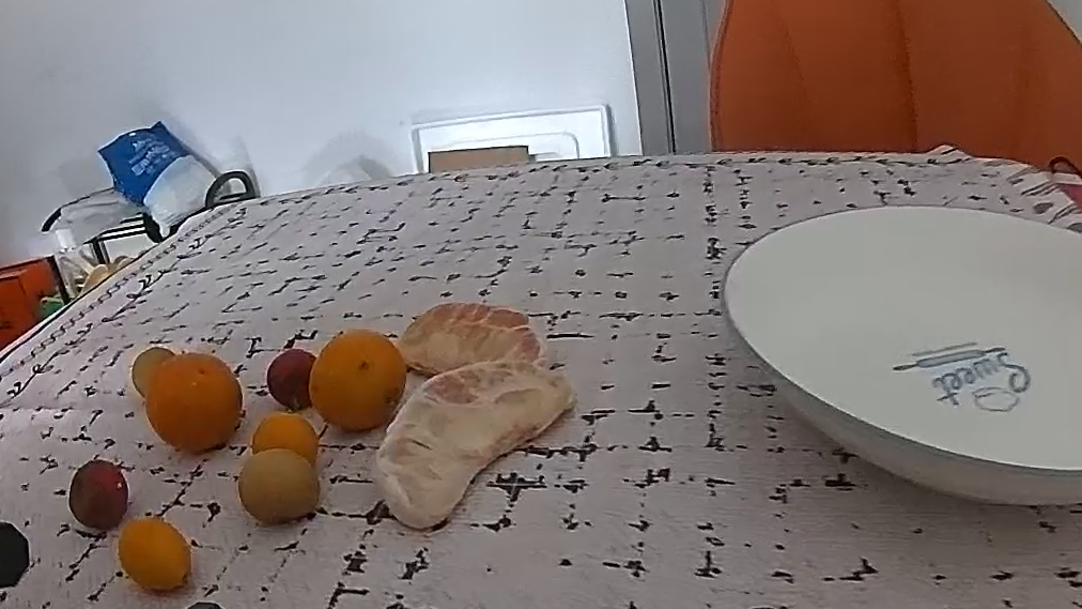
**Question:** If this photo were printed as a transparency, would the dark red fruit located at <97, 493> appear on the right or left when viewed face-down?
**Answer:** Right.

**Question:** If I poke the dark red fruit located at <97, 493> on its right side, will it slide toward the centre of the photo?
**Answer:** No.

**Question:** The arm nudges the peeled pomelo segment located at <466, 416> directly toward the yellow-brown round fruit located at <276, 480>. In which image direction does the peeled pomelo segment move, right or left?
**Answer:** Left.

**Question:** Counting pixel columns from the left edge, does the yellow-brown round fruit located at <276, 480> come before the middle column?
**Answer:** Yes.

**Question:** Turning the picture 90 degrees anticlockwise into portrait, which half would hold the white bowl located at <983, 354>, the bottom or top?
**Answer:** Top.

